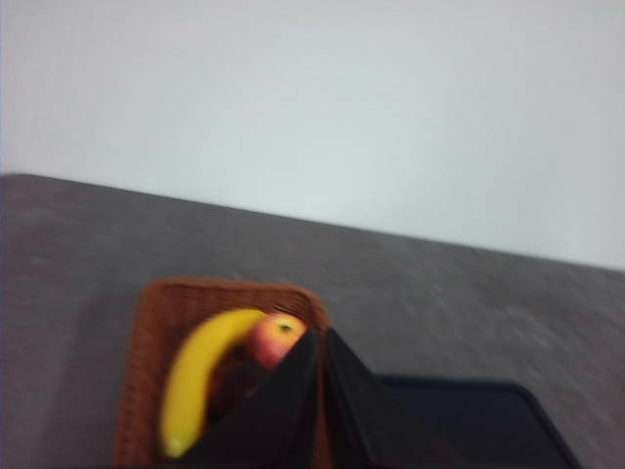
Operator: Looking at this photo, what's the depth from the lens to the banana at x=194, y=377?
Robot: 394 millimeters.
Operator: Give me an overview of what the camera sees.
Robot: A brown, open container with fruit in it sits on a dark grey surface, next to a dark, shallow tray-like container. Dark gripper parts cover some of the bottom of the view, and a plain pale wall fills the background. The picture is dim and a little blurry.
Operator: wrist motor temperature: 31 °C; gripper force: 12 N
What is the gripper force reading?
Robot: 12 N
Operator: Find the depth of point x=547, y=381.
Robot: 606 millimeters.
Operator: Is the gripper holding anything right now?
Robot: Nothing that can be seen
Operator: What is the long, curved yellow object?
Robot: It is a banana.
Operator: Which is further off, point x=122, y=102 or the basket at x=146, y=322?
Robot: Point x=122, y=102.
